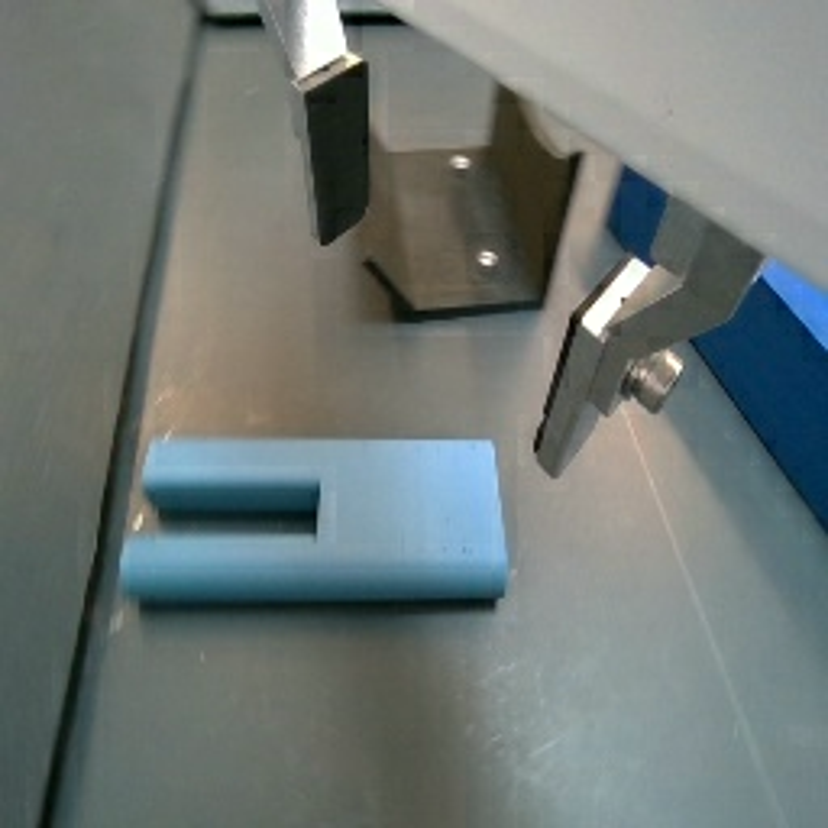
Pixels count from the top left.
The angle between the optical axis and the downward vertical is 38 degrees.
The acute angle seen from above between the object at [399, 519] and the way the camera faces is 84 degrees.
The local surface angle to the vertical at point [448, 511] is 89 degrees.
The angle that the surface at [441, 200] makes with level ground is 0 degrees.
